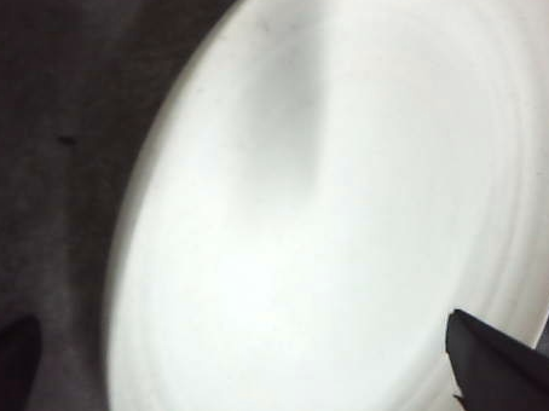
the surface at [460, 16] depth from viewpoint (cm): 18.3
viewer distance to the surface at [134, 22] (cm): 12.6
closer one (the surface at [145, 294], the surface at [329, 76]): surface at [145, 294]
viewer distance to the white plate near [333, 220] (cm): 18.1
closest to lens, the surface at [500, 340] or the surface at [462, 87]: surface at [500, 340]
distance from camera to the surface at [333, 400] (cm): 20.2
